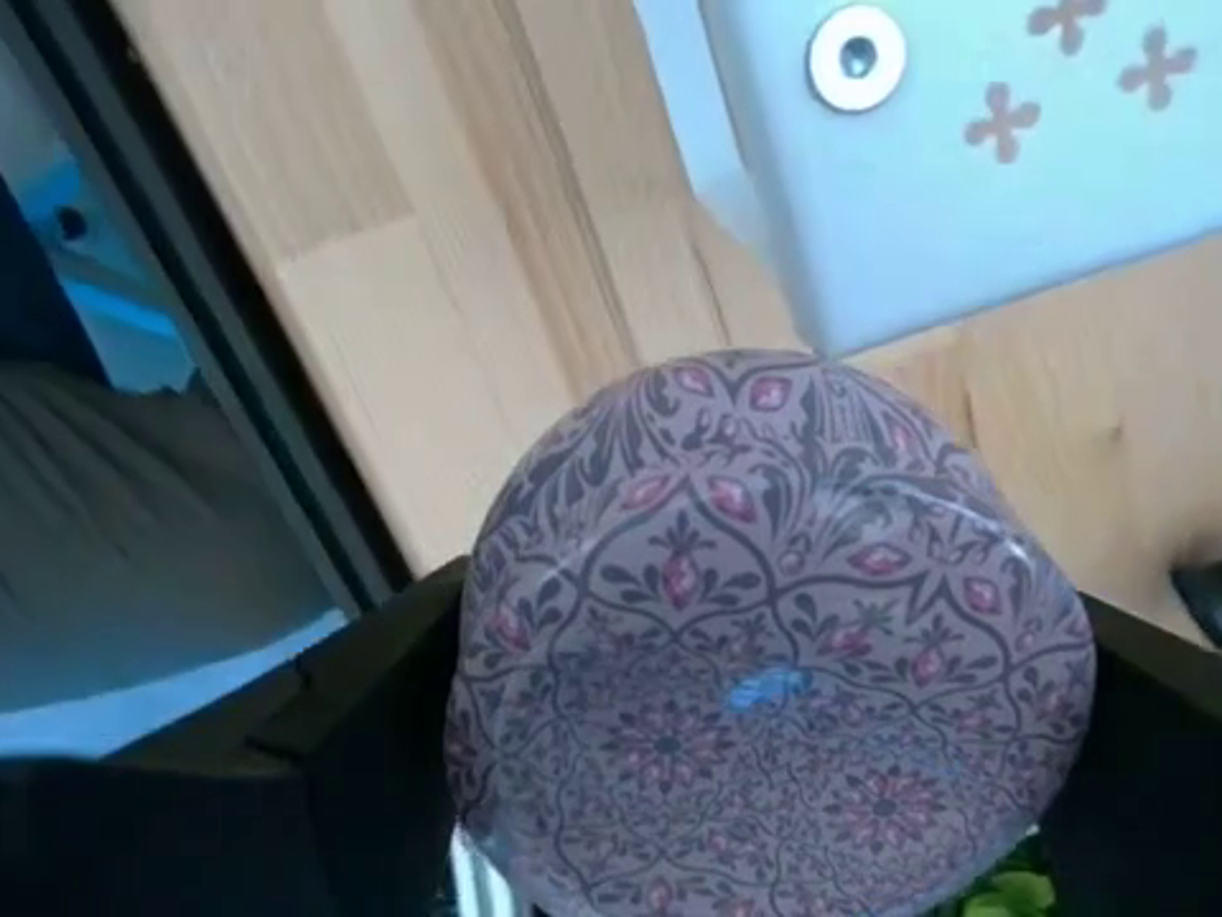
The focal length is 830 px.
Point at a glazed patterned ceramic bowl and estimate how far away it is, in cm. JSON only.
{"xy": [767, 701], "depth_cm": 7.8}
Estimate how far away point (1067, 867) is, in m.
0.08
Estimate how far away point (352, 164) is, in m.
0.22
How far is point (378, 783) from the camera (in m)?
0.07
